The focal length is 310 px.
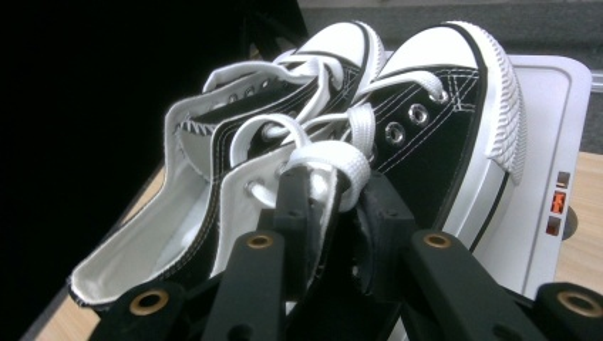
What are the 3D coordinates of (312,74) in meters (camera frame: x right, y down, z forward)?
(0.007, -0.058, 0.187)

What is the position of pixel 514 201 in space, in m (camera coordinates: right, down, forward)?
(0.114, 0.016, 0.164)

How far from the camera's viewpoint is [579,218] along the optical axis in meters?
0.29

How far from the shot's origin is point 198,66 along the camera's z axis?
1110 millimetres

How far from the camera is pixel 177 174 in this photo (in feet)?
0.58

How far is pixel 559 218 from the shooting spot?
14.9 centimetres

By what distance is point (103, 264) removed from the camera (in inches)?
5.78

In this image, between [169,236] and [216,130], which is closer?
[216,130]

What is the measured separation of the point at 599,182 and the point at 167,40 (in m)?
1.09

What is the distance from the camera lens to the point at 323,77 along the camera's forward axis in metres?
0.17

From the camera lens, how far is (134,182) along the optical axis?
92.6 cm

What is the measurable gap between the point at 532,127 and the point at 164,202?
222 mm

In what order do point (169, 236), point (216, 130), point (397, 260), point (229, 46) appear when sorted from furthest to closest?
point (229, 46)
point (169, 236)
point (216, 130)
point (397, 260)

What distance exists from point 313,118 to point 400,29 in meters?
1.59

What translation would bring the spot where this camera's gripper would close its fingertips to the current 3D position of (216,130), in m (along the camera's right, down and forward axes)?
(-0.048, -0.025, 0.032)

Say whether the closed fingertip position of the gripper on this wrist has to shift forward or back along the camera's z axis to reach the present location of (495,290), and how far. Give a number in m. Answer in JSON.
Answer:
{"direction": "back", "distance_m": 0.058}

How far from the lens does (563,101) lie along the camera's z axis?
18.2 cm

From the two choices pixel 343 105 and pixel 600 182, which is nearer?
pixel 343 105

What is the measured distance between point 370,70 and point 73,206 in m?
0.88

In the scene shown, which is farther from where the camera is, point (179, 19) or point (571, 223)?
point (179, 19)

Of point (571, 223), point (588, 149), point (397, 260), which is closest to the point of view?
point (397, 260)

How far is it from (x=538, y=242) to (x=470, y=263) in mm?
119

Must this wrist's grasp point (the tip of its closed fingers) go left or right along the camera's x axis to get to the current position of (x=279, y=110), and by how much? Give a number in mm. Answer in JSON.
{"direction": "left", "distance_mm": 20}

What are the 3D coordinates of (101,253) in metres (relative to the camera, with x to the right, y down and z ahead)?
(-0.096, 0.040, 0.148)

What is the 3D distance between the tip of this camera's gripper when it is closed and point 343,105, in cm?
9.8

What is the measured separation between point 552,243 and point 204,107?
19.1 centimetres

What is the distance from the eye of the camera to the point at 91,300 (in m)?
0.13
